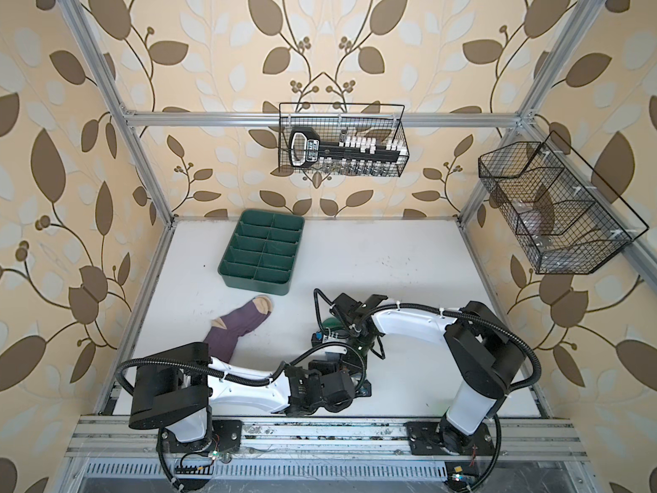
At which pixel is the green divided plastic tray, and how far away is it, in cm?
(261, 252), 103.8 cm
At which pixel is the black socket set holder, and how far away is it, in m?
(350, 154), 0.847 m
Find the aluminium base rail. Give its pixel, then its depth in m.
(97, 450), 0.736 m
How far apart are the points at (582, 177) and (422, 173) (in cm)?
44.6
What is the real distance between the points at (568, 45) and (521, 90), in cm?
12.9
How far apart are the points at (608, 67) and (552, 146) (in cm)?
18.6
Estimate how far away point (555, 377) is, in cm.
82.7
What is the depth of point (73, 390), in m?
0.76
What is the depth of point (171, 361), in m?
0.46
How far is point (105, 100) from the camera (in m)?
0.88
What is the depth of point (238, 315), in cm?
95.6
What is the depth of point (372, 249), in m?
1.15
